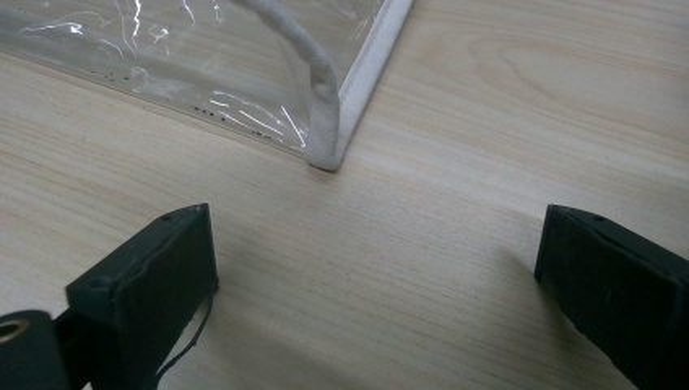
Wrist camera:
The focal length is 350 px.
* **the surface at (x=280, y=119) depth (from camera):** 12.7 cm.
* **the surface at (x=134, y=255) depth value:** 6.2 cm.
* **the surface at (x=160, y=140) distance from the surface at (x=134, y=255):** 7.4 cm.
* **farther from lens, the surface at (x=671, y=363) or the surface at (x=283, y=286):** The surface at (x=283, y=286).
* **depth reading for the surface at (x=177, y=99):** 13.2 cm.
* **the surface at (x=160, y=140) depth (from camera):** 12.4 cm.
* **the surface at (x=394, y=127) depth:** 12.5 cm.
